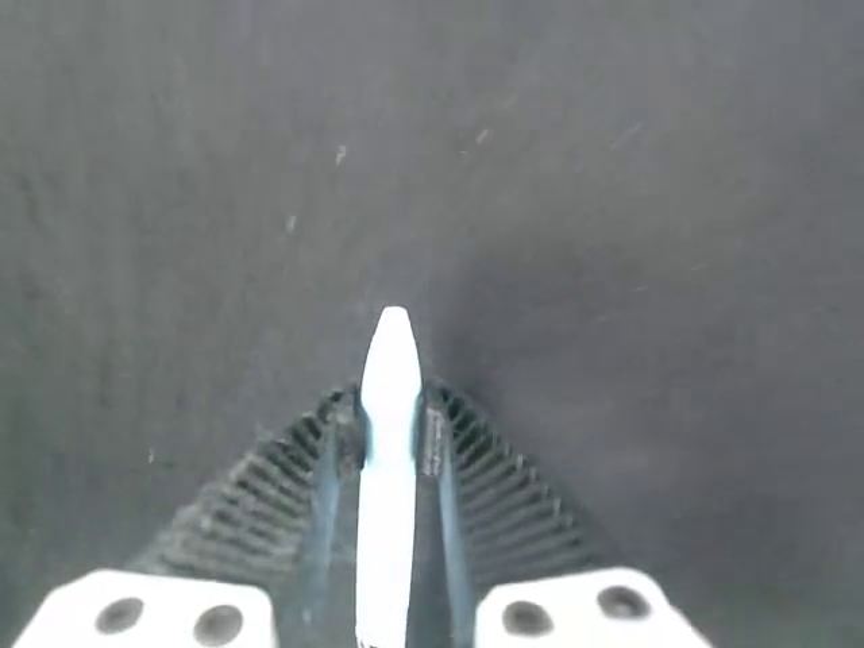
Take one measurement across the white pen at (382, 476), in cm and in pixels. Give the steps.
True span ~ 1.2 cm
Endpoints: (361, 476), (416, 478)
Span in the image = sqrt((416 - 361)**2 + (478 - 476)**2) = 55 px
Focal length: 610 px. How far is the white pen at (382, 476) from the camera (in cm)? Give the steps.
Depth = focal length * true span / span in the image = 610 * 1.2 / 55 = 13.3 cm
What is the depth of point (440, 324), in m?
0.142
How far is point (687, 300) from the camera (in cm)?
14.0
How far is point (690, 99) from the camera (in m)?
0.126
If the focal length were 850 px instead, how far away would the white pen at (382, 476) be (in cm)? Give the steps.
Depth = focal length * true span / span in the image = 850 * 1.2 / 55 = 18.5 cm
